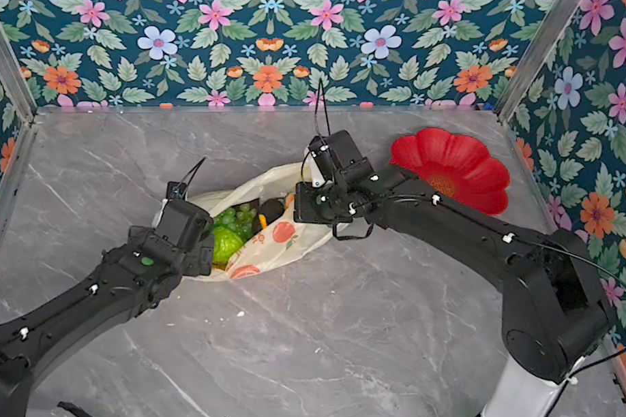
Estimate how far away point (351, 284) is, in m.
0.946
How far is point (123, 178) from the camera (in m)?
1.108
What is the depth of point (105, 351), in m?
0.868
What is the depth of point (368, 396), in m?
0.823
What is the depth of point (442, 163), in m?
1.125
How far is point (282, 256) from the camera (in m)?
0.878
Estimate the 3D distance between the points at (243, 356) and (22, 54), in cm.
81.9
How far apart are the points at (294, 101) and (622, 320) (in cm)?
78.7
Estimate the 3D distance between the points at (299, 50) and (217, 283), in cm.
55.2
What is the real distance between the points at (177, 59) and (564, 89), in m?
0.841
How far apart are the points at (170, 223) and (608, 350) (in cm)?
85.0
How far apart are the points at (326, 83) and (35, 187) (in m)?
0.714
